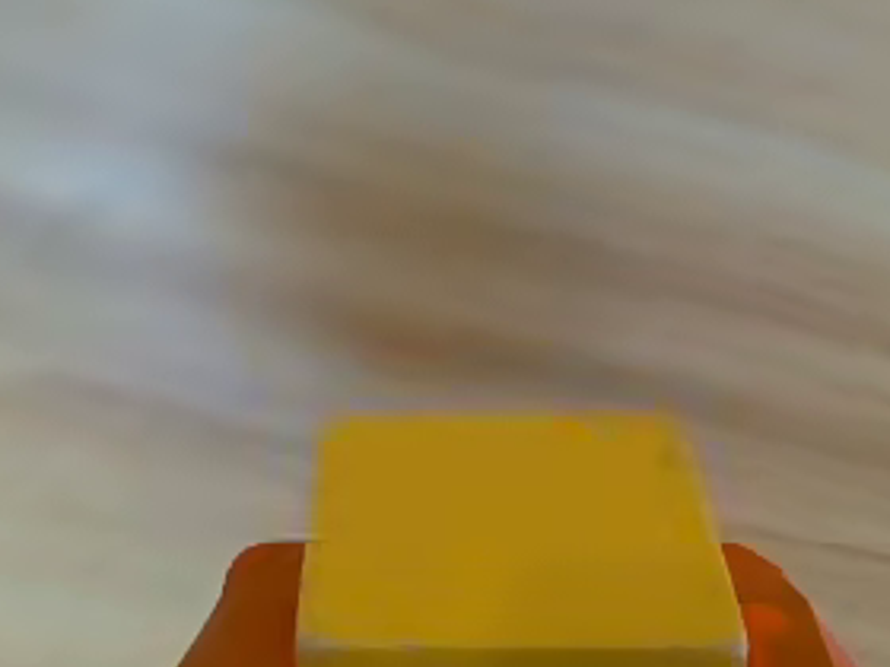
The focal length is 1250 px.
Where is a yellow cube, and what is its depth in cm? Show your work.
Position in the image: (516, 624)
Edge pixels: (300, 654), (748, 654)
Size in the image = 748 - 300 = 448 px
Real size ~ 4.3 cm
Distance = focal length * real size / size in the image = 1250 * 4.3 / 448 = 12.0 cm
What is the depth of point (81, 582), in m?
0.210
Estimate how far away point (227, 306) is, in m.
0.190
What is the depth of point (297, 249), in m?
0.187
